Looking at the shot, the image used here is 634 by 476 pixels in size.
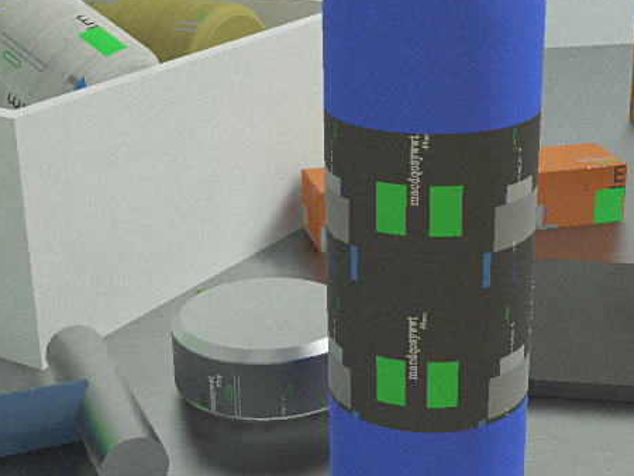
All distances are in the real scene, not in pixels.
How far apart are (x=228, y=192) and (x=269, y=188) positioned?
39mm

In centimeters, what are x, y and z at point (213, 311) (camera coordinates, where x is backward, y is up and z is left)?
(-56.5, -3.3, 4.6)

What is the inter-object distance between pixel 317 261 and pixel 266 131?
7.7 cm

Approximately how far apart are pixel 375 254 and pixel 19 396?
0.563ft

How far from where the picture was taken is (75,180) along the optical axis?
23.20 inches

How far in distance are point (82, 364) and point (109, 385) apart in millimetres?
25

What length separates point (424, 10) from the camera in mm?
400

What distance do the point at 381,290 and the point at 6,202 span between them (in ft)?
0.689

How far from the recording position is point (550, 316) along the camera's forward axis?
0.618 m

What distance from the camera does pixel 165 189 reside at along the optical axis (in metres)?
0.646

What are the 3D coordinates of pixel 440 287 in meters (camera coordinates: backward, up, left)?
(-0.431, -0.017, -0.042)

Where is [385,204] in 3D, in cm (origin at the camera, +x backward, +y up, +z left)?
(-42.5, 1.1, -2.3)

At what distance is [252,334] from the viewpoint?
1.780ft

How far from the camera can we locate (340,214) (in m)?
0.442

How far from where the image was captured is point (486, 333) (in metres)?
0.442

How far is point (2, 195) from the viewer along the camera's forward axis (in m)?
0.570

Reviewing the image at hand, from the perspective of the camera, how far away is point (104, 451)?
0.481 metres
